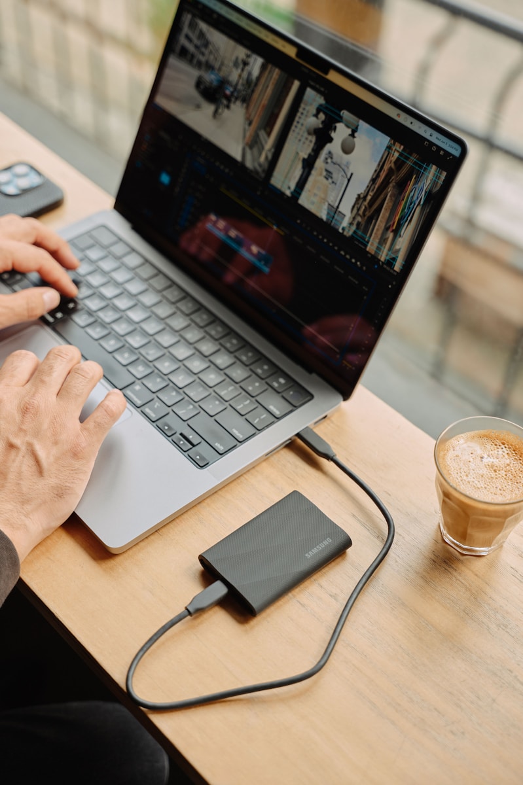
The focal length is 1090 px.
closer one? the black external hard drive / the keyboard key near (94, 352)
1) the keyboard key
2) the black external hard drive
2)
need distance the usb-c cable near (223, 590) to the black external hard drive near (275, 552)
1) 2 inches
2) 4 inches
1)
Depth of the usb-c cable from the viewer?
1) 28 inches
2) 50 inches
1)
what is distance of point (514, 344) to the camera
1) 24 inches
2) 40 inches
2)
